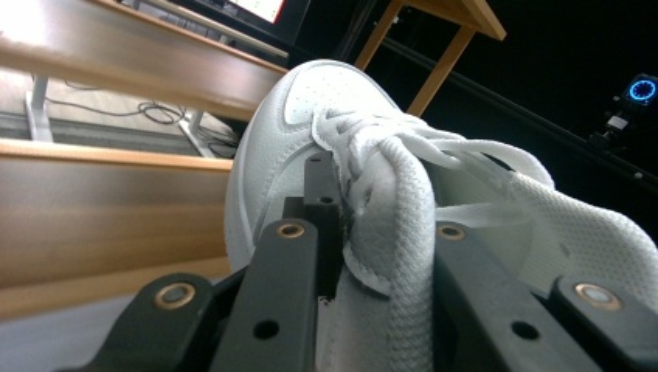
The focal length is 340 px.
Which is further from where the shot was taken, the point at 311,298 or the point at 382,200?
the point at 382,200

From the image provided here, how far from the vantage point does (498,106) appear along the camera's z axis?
4.012 ft

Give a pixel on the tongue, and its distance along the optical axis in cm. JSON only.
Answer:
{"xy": [391, 233], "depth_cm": 8.0}

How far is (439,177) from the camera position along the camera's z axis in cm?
13.8

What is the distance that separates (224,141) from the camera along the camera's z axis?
209.8cm

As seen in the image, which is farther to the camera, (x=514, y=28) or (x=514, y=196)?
(x=514, y=28)

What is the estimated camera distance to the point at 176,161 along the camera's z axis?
0.50m

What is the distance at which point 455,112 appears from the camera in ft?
4.34

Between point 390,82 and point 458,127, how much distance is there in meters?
0.41

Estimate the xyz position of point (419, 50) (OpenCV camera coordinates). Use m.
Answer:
(0.390, -0.587, 1.447)

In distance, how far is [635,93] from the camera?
1.01m

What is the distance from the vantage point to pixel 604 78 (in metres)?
1.05

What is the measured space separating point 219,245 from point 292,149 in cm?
27.8

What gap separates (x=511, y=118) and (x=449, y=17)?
880mm

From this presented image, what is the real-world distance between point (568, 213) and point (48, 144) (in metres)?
0.50

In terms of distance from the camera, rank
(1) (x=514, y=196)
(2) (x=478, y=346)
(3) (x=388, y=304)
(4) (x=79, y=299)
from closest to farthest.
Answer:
(2) (x=478, y=346) → (3) (x=388, y=304) → (1) (x=514, y=196) → (4) (x=79, y=299)

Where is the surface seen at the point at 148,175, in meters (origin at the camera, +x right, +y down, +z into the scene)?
(-0.236, -0.014, 0.438)

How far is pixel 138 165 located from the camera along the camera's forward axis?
44.7cm
